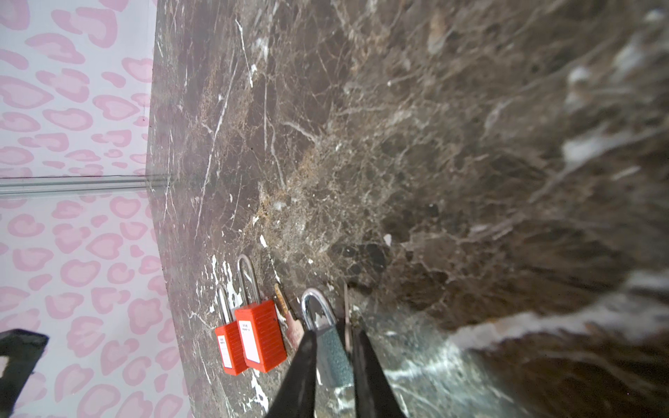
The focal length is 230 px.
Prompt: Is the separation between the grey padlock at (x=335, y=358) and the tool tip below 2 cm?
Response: no

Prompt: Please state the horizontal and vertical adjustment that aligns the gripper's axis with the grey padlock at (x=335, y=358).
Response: right 0.2 cm, then down 3.5 cm

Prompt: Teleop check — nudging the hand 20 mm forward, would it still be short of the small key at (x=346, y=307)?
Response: yes

